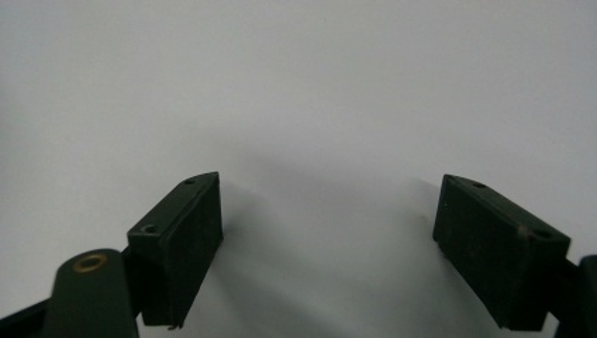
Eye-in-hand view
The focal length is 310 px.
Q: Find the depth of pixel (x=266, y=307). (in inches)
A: 3.8 in
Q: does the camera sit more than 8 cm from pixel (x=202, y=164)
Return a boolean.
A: true
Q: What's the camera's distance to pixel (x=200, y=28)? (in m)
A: 0.161 m
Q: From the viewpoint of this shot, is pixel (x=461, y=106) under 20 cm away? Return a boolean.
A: true
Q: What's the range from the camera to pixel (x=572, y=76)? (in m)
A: 0.141 m
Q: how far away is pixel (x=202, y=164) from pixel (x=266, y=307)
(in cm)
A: 5.9 cm
